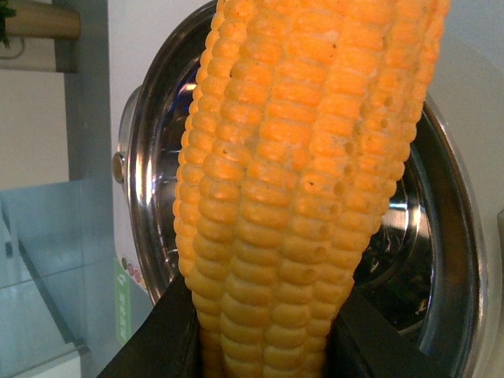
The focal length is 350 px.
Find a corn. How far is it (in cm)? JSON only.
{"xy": [312, 159], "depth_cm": 6.2}
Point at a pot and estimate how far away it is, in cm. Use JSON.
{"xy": [144, 159], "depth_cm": 29.4}
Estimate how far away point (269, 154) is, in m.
0.063
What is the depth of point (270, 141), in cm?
6.3
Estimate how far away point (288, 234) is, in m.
0.063
